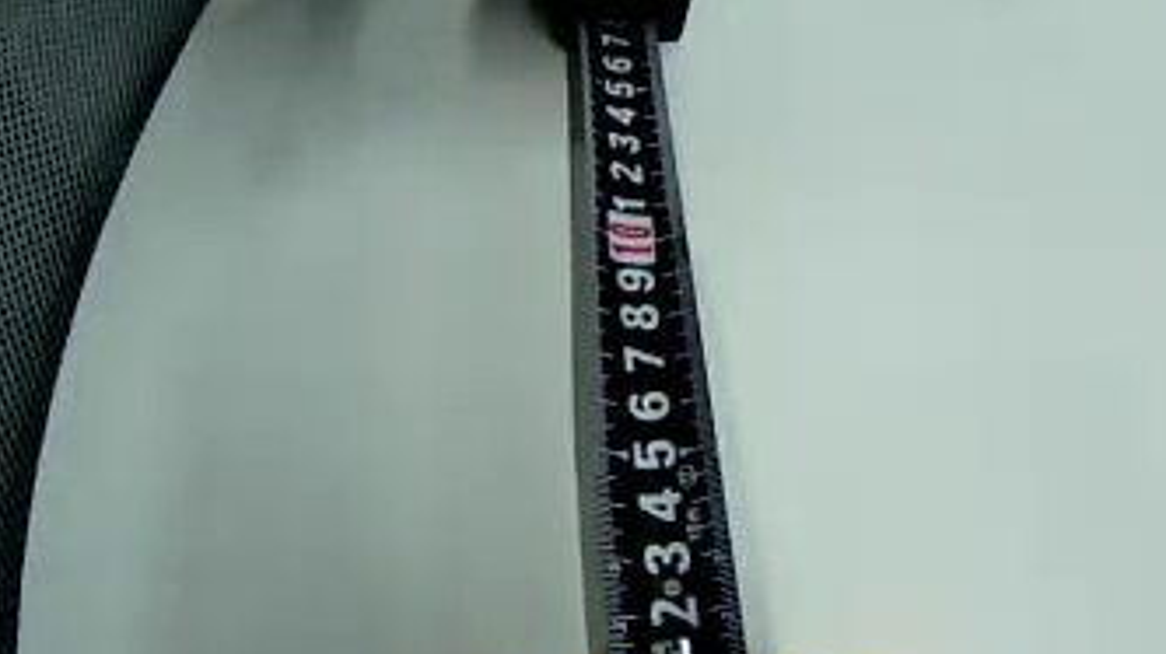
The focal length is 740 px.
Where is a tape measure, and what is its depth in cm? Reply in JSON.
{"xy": [656, 540], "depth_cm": 12.6}
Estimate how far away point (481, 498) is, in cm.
14.4
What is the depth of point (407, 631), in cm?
13.0
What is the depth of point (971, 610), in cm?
13.1
